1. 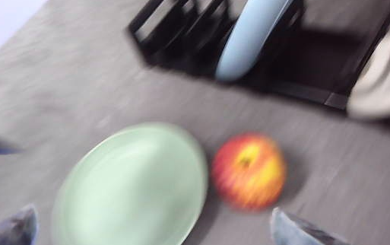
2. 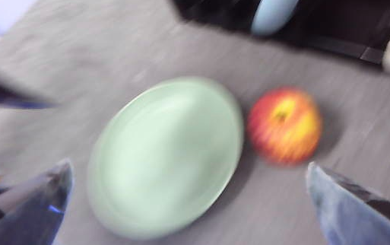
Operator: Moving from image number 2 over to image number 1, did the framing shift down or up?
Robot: up
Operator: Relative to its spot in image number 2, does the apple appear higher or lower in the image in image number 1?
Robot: lower
